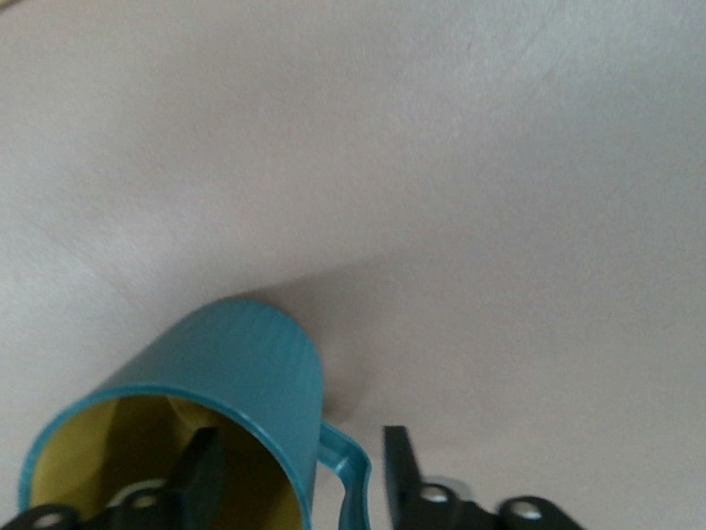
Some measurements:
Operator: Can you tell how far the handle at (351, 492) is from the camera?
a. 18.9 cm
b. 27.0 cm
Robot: a. 18.9 cm
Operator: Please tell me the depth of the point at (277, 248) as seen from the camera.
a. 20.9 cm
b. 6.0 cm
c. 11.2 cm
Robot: a. 20.9 cm
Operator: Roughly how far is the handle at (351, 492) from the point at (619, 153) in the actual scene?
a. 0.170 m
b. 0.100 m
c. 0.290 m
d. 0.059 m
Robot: a. 0.170 m
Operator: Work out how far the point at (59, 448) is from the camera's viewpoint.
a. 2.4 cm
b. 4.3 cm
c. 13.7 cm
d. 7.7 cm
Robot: c. 13.7 cm
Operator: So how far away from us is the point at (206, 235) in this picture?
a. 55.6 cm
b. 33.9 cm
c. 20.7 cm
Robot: c. 20.7 cm
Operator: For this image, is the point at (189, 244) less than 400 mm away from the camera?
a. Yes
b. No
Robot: a. Yes
